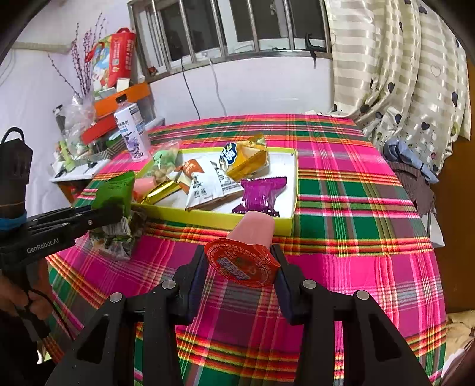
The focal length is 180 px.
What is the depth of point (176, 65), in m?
0.635
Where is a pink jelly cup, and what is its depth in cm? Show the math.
Position in the image: (252, 235)
Endpoints: (238, 223), (245, 285)
Size in pixels = √((245 - 238)² + (285 - 223)²) = 62 px
Real size ≈ 4.1 cm
Depth = focal length · real size / size in pixels = 180 · 4.1 / 62 = 11.9 cm
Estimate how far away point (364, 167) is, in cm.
28.0
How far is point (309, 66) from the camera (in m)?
0.519
